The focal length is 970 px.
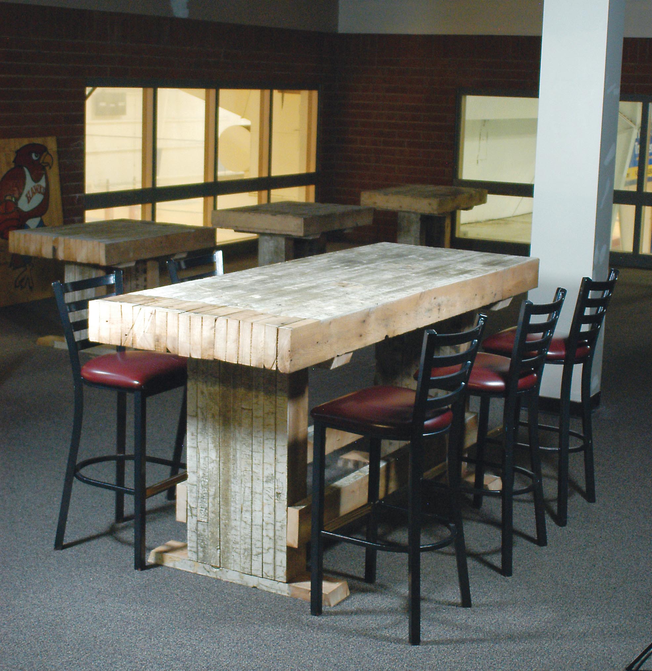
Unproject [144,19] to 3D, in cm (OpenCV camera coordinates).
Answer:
(-159, -277, 854)

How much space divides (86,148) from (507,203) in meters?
4.71

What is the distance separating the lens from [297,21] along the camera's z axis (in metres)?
10.5

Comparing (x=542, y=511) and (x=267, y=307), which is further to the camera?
(x=542, y=511)

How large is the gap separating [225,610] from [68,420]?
2162 mm

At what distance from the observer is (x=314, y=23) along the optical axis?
1075cm

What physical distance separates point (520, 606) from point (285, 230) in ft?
12.9

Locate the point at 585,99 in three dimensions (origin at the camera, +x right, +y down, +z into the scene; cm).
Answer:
(132, -120, 494)

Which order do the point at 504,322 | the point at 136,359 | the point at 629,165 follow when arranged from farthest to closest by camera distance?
the point at 629,165
the point at 504,322
the point at 136,359

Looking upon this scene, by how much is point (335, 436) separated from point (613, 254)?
709cm

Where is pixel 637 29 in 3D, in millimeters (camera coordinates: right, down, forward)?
(3056, -3003, 9555)

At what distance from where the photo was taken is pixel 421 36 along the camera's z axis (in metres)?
10.7

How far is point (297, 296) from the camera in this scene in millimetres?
3158

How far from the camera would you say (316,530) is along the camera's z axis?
3033mm

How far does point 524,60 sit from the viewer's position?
10.2m

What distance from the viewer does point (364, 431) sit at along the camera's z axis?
294 cm

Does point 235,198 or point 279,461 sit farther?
point 235,198

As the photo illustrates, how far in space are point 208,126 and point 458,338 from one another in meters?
7.16

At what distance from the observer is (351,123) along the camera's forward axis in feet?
36.9

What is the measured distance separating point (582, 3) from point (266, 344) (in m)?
3.11

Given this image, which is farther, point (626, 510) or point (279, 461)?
point (626, 510)

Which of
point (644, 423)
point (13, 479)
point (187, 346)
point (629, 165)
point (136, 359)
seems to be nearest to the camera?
point (187, 346)

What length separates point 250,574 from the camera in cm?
324
